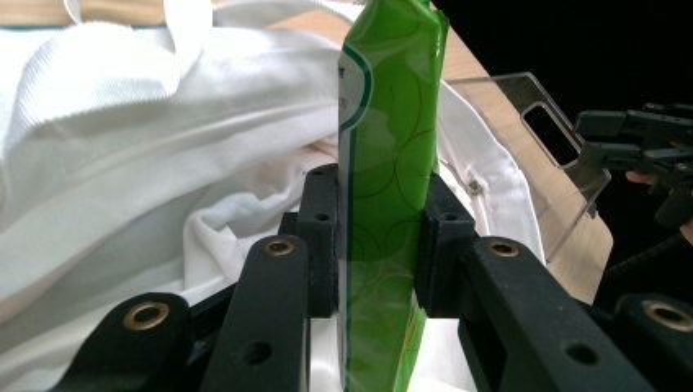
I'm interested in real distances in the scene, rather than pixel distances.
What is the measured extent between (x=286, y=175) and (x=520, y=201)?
0.145 metres

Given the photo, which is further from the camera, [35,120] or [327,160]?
[327,160]

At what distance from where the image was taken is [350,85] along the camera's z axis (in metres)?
0.078

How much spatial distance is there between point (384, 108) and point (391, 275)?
0.042m

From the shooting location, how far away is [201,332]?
68 mm

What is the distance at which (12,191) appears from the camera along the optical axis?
3.69 inches

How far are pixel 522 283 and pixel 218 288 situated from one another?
0.147 meters

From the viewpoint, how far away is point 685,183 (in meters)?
0.287

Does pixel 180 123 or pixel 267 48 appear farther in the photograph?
pixel 267 48

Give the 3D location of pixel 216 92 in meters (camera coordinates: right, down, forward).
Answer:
(-0.060, -0.048, 0.162)

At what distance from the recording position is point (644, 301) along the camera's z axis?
6.4 cm

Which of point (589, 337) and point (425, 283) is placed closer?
point (589, 337)

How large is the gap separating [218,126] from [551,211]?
0.430 m

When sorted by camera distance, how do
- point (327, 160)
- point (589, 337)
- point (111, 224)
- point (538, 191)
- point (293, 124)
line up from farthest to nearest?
point (538, 191)
point (327, 160)
point (293, 124)
point (111, 224)
point (589, 337)

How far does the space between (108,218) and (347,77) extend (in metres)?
0.117

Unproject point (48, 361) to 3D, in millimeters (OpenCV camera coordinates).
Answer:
(-110, 61, 130)

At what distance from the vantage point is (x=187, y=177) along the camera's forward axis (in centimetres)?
16.6

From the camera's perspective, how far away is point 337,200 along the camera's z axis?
93mm

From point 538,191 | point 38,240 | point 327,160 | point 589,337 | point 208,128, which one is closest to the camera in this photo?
point 589,337

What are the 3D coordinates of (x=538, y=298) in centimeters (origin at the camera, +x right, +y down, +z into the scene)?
(3.4, 1.8, 6.2)

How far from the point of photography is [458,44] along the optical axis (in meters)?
0.573

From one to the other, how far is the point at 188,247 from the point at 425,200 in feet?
0.444

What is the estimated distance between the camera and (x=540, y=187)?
0.463 meters
